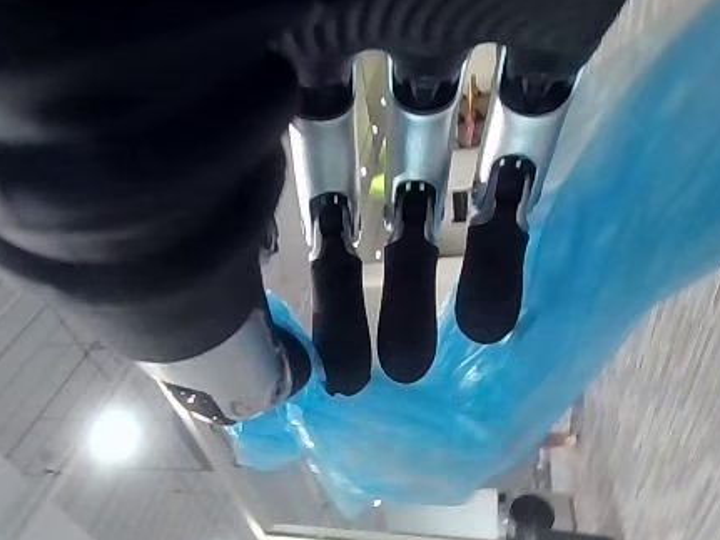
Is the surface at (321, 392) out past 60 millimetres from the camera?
yep
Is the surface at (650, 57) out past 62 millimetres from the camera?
yep
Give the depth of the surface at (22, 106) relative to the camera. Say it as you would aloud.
forty-five millimetres
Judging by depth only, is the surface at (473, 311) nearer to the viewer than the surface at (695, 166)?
nope
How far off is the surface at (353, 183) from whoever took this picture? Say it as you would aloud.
one hundred twenty-seven millimetres
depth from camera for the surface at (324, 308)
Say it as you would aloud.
one hundred twenty-two millimetres
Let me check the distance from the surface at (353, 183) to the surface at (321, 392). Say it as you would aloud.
fifty-three millimetres
